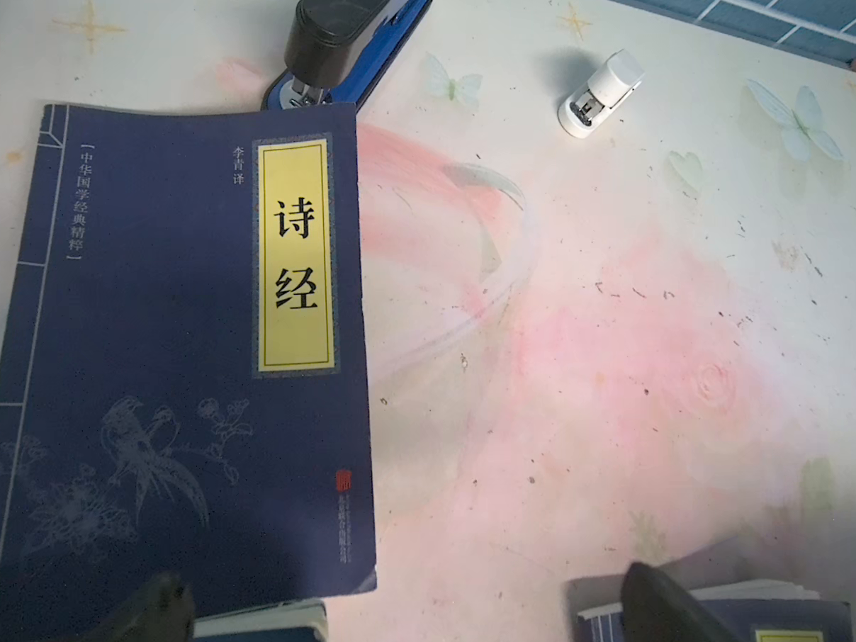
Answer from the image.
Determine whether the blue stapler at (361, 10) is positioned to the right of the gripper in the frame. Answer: no
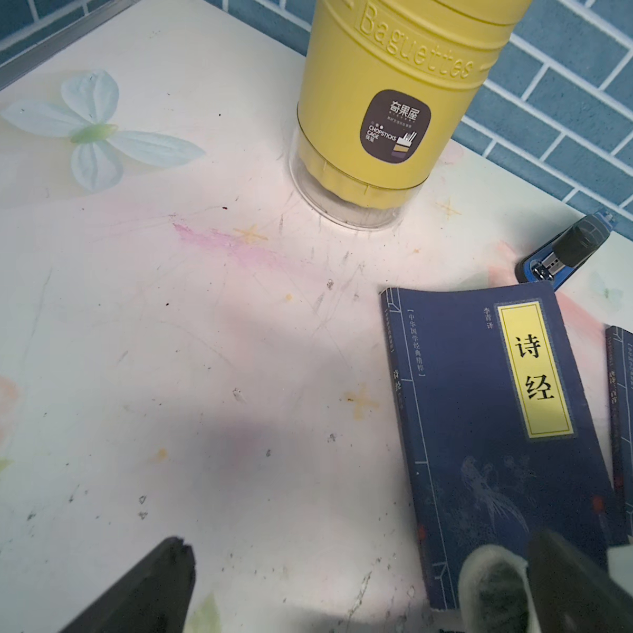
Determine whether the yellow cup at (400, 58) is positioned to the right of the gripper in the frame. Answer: yes
